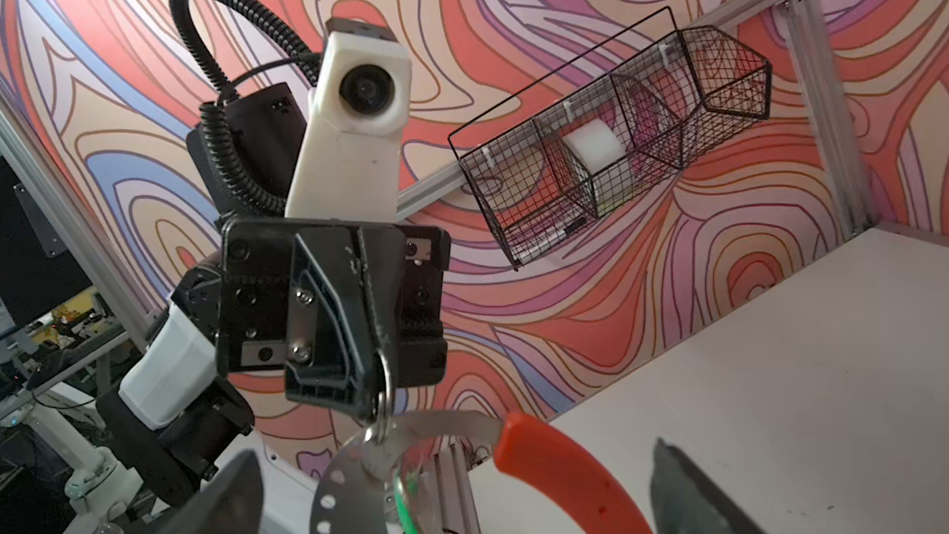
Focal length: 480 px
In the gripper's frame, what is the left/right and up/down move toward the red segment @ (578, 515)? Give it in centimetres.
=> 3.8 cm to the right, then 4.6 cm down
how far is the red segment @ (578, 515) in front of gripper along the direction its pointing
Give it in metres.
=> ~0.021 m
